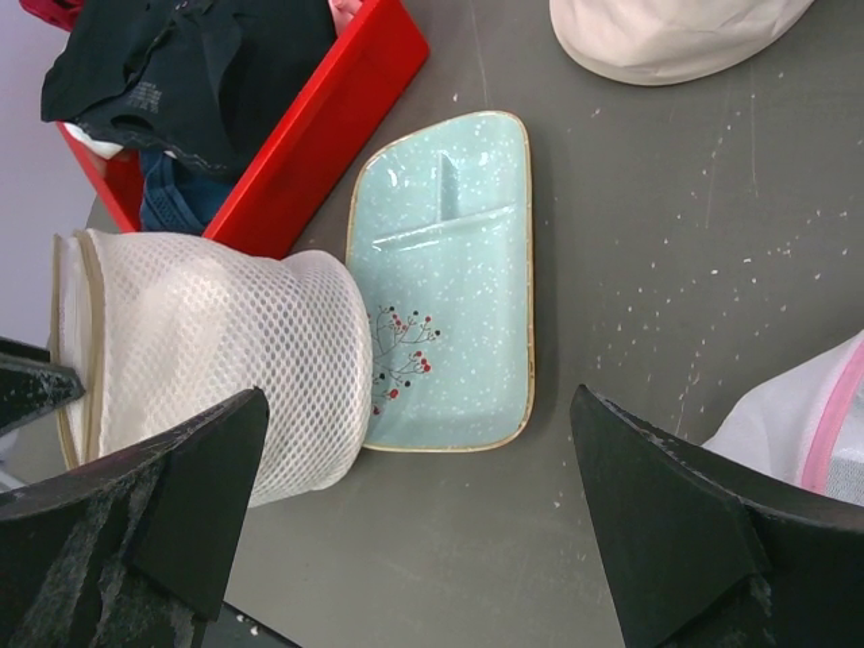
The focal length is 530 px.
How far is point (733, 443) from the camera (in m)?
0.196
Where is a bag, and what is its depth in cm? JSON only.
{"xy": [631, 41], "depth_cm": 27.6}
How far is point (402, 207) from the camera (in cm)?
38.3
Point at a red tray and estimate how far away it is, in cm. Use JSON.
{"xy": [373, 61], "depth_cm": 38.0}
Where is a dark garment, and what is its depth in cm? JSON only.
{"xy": [193, 80], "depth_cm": 37.9}
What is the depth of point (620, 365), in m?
0.286
